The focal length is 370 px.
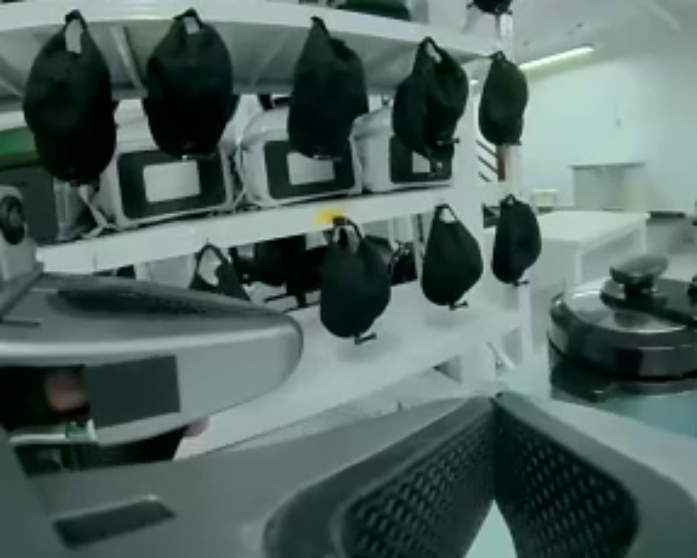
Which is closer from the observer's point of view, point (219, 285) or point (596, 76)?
point (219, 285)

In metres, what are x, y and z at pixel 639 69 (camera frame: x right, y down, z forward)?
(3.320, -2.529, 2.948)

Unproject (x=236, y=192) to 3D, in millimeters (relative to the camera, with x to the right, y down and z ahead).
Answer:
(-277, -201, 920)

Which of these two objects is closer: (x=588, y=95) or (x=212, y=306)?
(x=212, y=306)

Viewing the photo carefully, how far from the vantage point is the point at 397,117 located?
31.25 inches

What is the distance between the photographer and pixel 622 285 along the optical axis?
1.196ft

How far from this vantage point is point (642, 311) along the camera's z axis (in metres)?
0.330

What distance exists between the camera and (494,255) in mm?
996

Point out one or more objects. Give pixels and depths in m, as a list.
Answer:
- pressure cooker [644,340]: 0.295 m

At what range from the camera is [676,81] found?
8.542 feet

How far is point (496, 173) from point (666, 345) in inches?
174.49

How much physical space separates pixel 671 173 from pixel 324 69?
441.8 centimetres

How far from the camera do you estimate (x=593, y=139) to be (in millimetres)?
3758

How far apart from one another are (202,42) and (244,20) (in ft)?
0.448

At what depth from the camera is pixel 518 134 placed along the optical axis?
907 mm

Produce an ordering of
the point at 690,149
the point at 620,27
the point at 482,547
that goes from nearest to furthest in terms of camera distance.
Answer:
the point at 482,547 → the point at 690,149 → the point at 620,27

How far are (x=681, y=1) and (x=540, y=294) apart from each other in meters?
3.703

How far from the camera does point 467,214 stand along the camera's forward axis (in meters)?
1.375
